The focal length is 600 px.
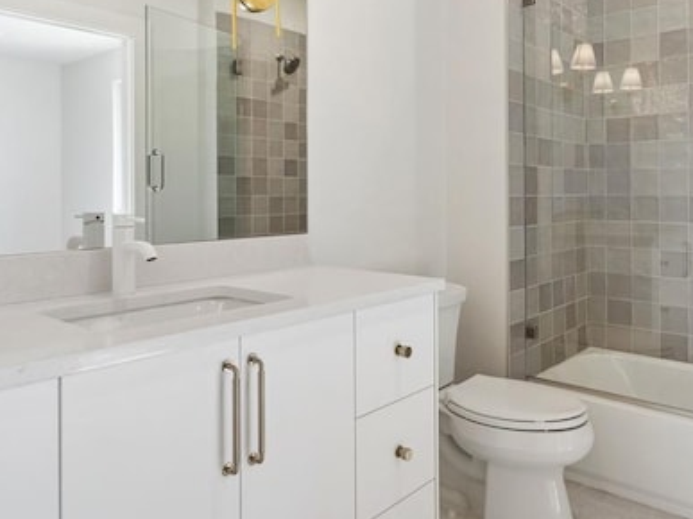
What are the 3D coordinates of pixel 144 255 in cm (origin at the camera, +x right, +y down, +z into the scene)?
(-44, -2, 139)

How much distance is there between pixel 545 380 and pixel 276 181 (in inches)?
56.3

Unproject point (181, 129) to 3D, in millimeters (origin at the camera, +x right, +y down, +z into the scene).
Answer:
(-425, -346, 1606)

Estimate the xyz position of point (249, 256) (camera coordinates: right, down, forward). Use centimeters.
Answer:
(-27, -1, 179)

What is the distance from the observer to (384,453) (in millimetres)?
1424

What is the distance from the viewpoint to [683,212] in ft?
7.06

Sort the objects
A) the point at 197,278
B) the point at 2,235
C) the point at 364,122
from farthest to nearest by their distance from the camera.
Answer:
the point at 364,122
the point at 197,278
the point at 2,235

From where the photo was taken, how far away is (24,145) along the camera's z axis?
1.34 metres

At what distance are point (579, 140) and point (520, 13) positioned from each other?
59 cm

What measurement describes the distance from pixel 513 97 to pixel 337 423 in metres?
1.58

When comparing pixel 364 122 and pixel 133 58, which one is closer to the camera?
pixel 133 58

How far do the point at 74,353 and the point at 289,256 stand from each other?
39.7 inches

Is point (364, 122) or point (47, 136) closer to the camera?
point (47, 136)

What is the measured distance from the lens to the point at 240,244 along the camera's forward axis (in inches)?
69.5

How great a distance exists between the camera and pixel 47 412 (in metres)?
0.89

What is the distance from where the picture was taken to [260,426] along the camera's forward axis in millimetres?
1136

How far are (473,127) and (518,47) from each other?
0.38 m

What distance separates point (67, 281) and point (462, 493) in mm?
1504

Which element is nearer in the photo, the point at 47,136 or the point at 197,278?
the point at 47,136

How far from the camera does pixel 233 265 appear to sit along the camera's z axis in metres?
1.75

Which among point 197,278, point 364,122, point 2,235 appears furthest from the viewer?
point 364,122

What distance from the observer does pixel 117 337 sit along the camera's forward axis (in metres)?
0.99

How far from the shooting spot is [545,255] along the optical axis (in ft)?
8.04
